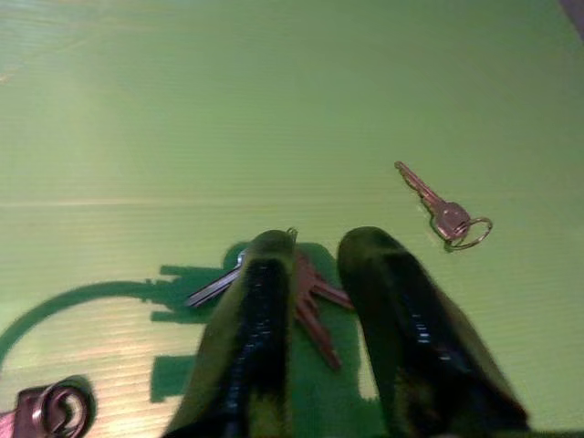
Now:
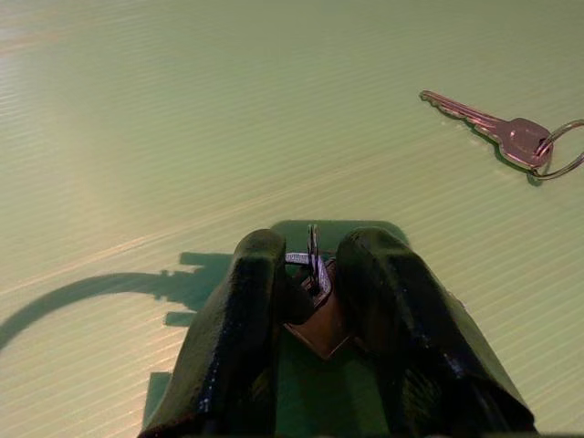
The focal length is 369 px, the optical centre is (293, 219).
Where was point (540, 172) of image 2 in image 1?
[454, 243]
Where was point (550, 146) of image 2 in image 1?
[466, 228]
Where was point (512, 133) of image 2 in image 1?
[445, 211]
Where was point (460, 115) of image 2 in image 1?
[416, 187]
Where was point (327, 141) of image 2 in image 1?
[320, 175]
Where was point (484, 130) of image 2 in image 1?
[428, 203]
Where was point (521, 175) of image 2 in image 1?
[441, 242]
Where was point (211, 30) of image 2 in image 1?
[264, 62]
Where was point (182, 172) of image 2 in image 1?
[214, 162]
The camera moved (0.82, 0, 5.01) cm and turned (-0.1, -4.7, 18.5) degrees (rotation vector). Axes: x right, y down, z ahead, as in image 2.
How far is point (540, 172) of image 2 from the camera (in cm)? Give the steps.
Same point in image 1: (454, 243)
Lens distortion: small
Without the rotation = (454, 243) rotated by (0.1, 4.7, -18.5) degrees = (490, 184)
Parallax in x = 490 - 540 = -50 px
Pixels from centre = 490 - 293 = 197 px
Depth = (focal length · move right - pixels from centre · move ahead) / parallax = (369 · 0.82 - 197 · 5.01) / (-50) = (302.58 - 986.97) / (-50) = -684.39 / (-50) = 13.7 cm
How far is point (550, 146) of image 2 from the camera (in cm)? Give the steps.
Same point in image 1: (466, 228)
Lens distortion: small
Without the rotation = (466, 228) rotated by (0.1, 4.7, -18.5) degrees = (497, 165)
Parallax in x = 497 - 550 = -53 px
Pixels from centre = 497 - 293 = 204 px
Depth = (focal length · move right - pixels from centre · move ahead) / parallax = (369 · 0.82 - 204 · 5.01) / (-53) = (302.58 - 1022.04) / (-53) = -719.46 / (-53) = 13.6 cm
